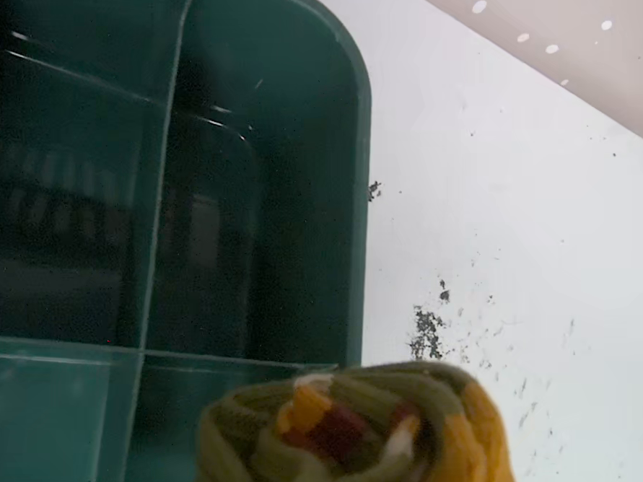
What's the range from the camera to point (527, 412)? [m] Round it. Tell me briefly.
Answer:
Along the camera's viewing axis, point (527, 412) is 0.31 meters out.
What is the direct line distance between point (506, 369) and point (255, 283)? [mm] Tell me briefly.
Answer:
distance from point (506, 369) to point (255, 283) is roughly 184 millimeters
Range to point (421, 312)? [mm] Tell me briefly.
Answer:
Point (421, 312) appears at a camera distance of 282 millimeters.
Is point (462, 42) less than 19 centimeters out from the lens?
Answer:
No.
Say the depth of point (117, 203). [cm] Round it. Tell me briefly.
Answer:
Point (117, 203) is at a depth of 21 centimeters.
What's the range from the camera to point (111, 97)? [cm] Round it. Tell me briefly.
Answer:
From where the picture was taken, point (111, 97) is about 22 centimeters away.
